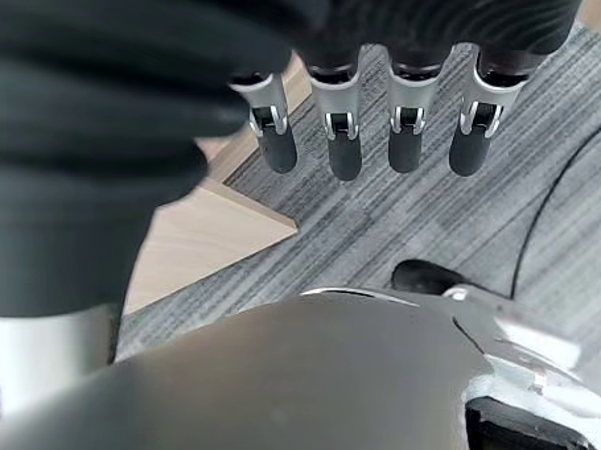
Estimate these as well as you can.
Q1. Give me the range from the camera to the point at 316,359. Give it in cm. Return JSON.
A1. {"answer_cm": 10.2}

Q2. For this photo, is the point at 379,211 or the point at 266,54 closer to the camera? Return JSON.
A2. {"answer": "point at 266,54"}

Q3. depth of the point at 182,162
Give it in cm. Return JSON.
A3. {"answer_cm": 6.6}

